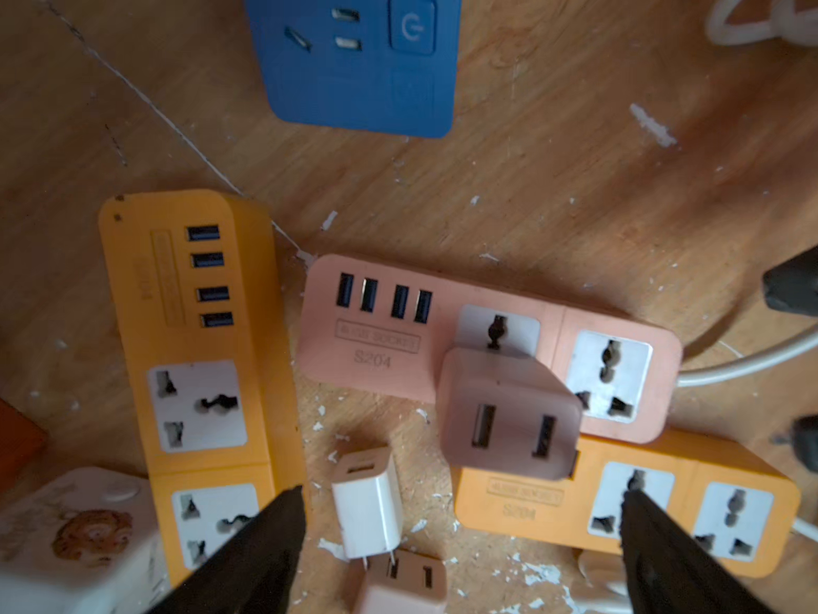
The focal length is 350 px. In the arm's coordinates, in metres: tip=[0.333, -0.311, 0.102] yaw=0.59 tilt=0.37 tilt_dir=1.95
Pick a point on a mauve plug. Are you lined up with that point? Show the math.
Mauve plug: at (509, 415)
Where the gripper would land: (444, 395)
Offset right in the picture ≈ 0.016 m
Offset up in the picture ≈ 0.020 m (as if seen from straight overhead; perspective puts the point's pixel below the landing spot)
Picture right, in the arm's axes = (cos(yaw), sin(yaw)) = (cos(0.59), sin(0.59)) = (0.831, 0.556)
Picture up, in the arm's axes = (-sin(yaw), cos(yaw)) = (-0.556, 0.831)
Move = offset right × picture right + offset up × picture up = 0.016 × (0.831, 0.556) + 0.020 × (-0.556, 0.831) = (0.002, 0.026) m
New position = tip + move = (0.333, -0.311) + (0.002, 0.026) = (0.335, -0.285) m
Length of the move = √(0.002² + 0.026²) = 0.026 m
Lined up (within 0.02 m)? 0.026 ≥ 0.02, so no
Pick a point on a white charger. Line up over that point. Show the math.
White charger: at (366, 508)
Where the gripper would land: (444, 395)
Offset right in the picture ≈ -0.036 m
Offset up in the picture ≈ -0.040 m
Picture right, in the arm's axes = (cos(yaw), sin(yaw)) = (cos(0.59), sin(0.59)) = (0.831, 0.556)
Picture up, in the arm's axes = (-sin(yaw), cos(yaw)) = (-0.556, 0.831)
Move = offset right × picture right + offset up × picture up = -0.036 × (0.831, 0.556) + (-0.040) × (-0.556, 0.831) = (-0.008, -0.053) m
New position = tip + move = (0.333, -0.311) + (-0.008, -0.053) = (0.325, -0.364) m
Length of the move = √((-0.008)² + (-0.053)²) = 0.054 m
Lined up before the move (within 0.02 m)? 0.054 ≥ 0.02, so no
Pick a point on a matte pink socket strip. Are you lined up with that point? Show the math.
Matte pink socket strip: at (385, 328)
Where the gripper would land: (444, 395)
Offset right in the picture ≈ -0.025 m
Offset up in the picture ≈ 0.037 m
Picture right, in the arm's axes = (cos(yaw), sin(yaw)) = (cos(0.59), sin(0.59)) = (0.831, 0.556)
Picture up, in the arm's axes = (-sin(yaw), cos(yaw)) = (-0.556, 0.831)
Move = offset right × picture right + offset up × picture up = -0.025 × (0.831, 0.556) + 0.037 × (-0.556, 0.831) = (-0.041, 0.017) m
New position = tip + move = (0.333, -0.311) + (-0.041, 0.017) = (0.292, -0.294) m
Length of the move = √((-0.041)² + 0.017²) = 0.044 m
Lined up (within 0.02 m)? 0.044 ≥ 0.02, so no
